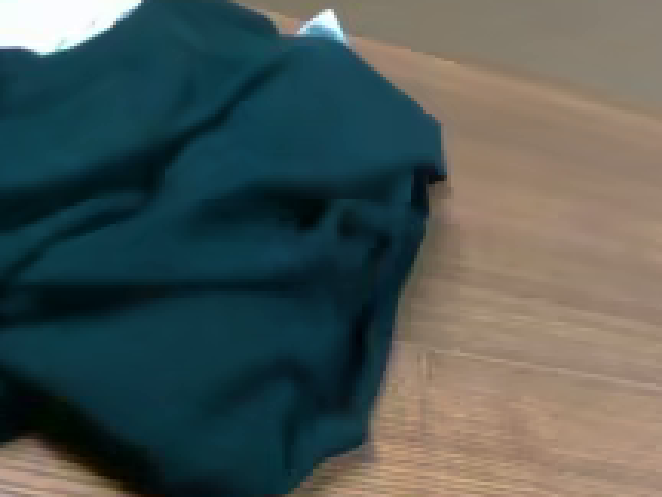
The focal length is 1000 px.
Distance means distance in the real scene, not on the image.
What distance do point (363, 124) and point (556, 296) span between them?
125 mm

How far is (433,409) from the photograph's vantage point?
0.368 metres

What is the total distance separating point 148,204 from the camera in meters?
0.331

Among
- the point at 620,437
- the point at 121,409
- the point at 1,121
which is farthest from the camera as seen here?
the point at 620,437

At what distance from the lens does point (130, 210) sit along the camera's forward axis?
0.327 meters

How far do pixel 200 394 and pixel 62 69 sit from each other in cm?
14.0

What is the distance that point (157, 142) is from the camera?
0.345 m

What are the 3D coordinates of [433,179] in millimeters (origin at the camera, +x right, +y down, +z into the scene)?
(49, -33, 469)

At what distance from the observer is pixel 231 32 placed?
42.1 centimetres

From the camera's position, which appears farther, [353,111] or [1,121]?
[353,111]

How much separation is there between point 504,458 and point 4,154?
0.195 m

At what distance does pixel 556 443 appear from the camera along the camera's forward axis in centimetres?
36.8

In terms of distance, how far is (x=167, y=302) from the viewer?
309 mm

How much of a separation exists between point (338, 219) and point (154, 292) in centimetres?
7.2

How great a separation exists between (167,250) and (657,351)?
0.755ft

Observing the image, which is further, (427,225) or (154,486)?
(427,225)

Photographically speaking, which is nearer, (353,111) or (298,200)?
(298,200)

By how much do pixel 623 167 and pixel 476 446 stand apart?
0.267 meters

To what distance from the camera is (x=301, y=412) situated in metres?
0.324

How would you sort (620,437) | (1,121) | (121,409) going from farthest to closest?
(620,437) > (1,121) > (121,409)

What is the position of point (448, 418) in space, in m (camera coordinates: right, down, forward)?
(0.044, 0.061, 0.365)

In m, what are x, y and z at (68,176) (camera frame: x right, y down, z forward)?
(-0.080, -0.023, 0.320)

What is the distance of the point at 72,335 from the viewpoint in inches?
11.83
